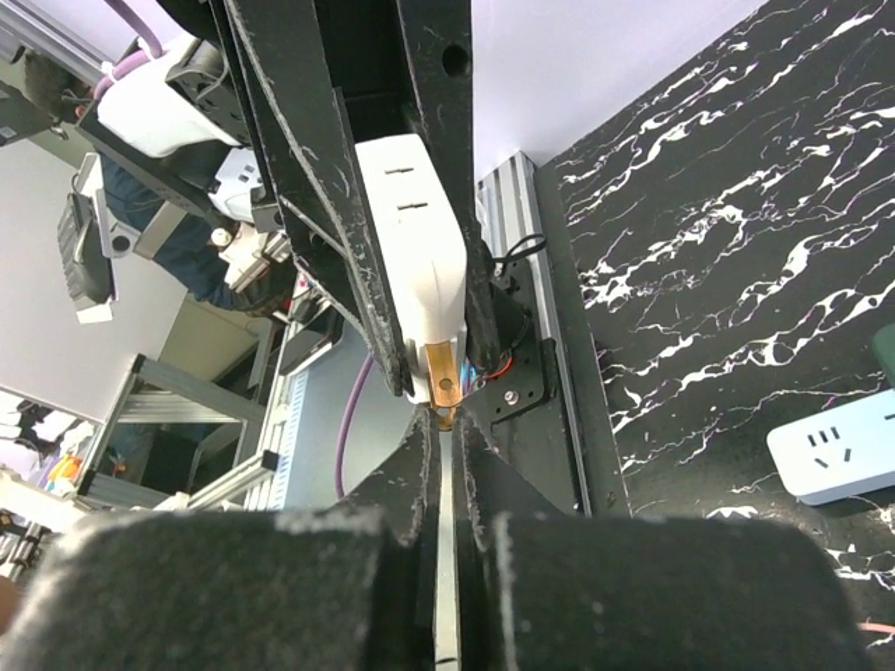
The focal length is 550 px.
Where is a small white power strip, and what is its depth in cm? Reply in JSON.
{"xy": [831, 455], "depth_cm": 30.8}
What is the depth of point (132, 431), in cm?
252.8
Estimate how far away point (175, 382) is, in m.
2.256
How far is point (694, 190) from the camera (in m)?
0.509
